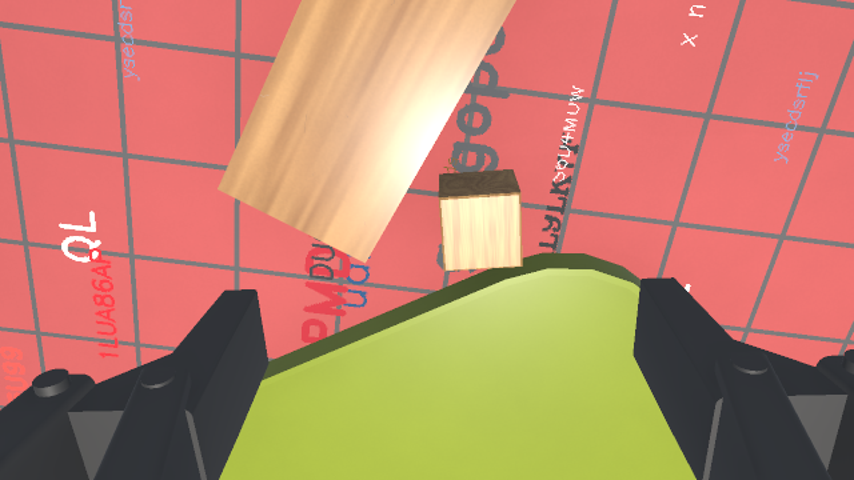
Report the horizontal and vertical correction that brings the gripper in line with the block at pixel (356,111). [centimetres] 2.2 cm left and 2.8 cm up to line up with the block at pixel (356,111).
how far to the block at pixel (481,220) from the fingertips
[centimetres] About 6.8 cm straight-line.
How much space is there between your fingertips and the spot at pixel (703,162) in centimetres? It measures 12.1 cm.
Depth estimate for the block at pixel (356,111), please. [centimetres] Around 16.0 cm.
